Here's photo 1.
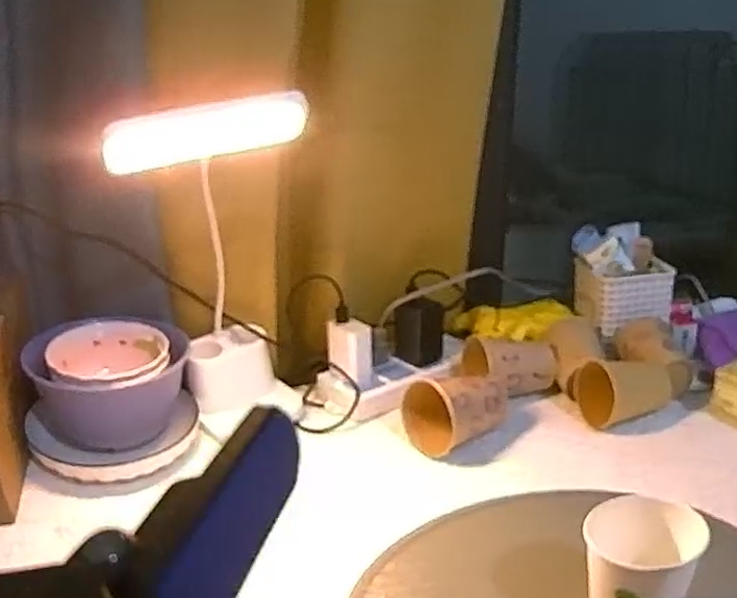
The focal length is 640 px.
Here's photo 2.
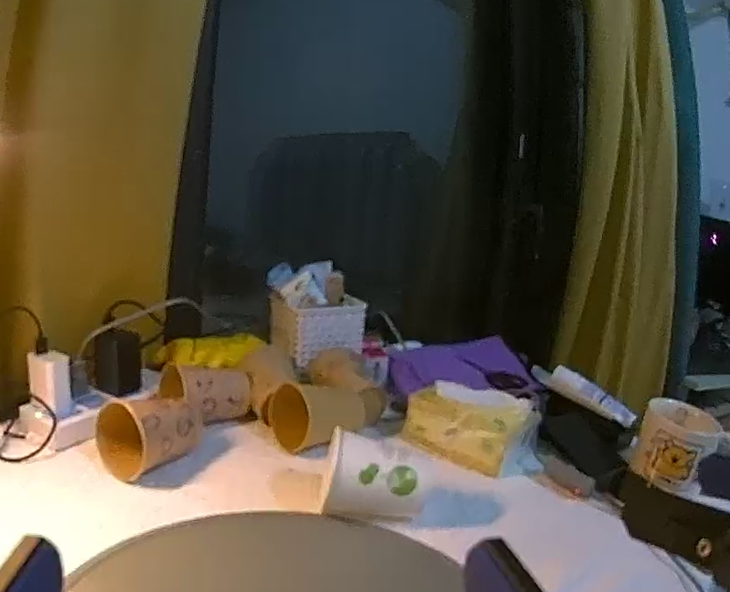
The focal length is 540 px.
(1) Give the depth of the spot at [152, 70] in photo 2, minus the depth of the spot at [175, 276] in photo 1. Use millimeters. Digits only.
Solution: -171
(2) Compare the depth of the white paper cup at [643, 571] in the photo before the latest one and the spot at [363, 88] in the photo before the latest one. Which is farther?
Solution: spot at [363, 88] in the photo before the latest one
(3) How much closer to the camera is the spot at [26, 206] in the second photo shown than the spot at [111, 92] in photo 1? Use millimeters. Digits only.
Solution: 100
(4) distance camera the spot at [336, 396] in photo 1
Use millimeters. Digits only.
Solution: 656
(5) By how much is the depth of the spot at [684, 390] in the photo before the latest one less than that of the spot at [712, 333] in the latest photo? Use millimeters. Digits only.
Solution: 851
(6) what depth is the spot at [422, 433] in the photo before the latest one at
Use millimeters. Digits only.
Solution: 600
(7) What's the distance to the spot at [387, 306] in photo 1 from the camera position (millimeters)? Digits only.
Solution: 697
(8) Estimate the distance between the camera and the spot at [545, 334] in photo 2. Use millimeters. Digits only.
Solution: 1301
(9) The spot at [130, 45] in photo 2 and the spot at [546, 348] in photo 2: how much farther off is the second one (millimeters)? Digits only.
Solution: 867
